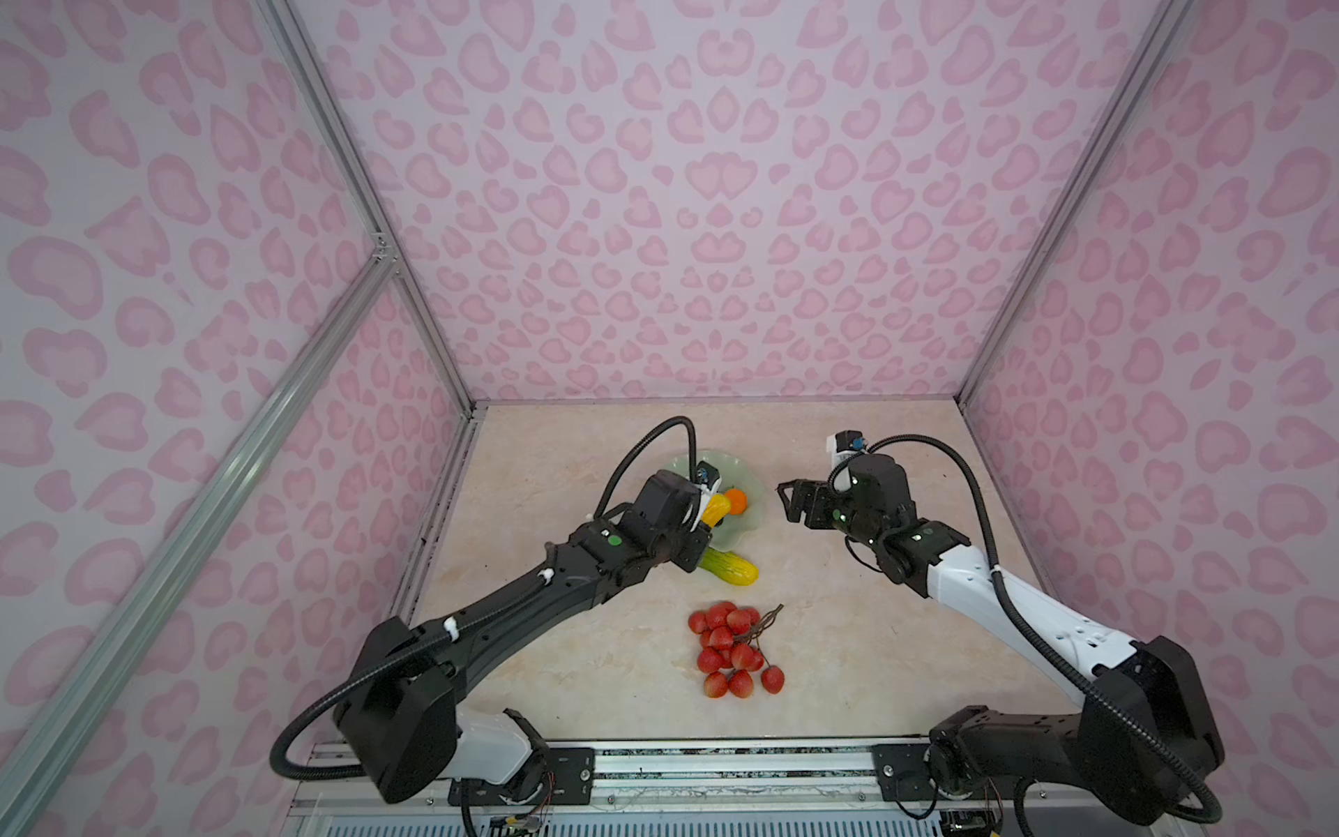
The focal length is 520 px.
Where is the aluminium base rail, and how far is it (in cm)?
(809, 777), 75.8 cm
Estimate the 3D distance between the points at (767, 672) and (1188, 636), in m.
0.590
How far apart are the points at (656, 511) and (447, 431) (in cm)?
80.3
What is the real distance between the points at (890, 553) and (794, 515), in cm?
17.7
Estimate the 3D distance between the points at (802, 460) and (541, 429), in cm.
59.3
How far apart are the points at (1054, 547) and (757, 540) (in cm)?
56.5
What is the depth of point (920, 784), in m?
0.738
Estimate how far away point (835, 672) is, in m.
0.847
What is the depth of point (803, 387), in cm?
125.6
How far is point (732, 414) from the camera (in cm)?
121.7
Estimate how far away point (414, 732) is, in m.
0.403
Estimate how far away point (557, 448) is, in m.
1.150
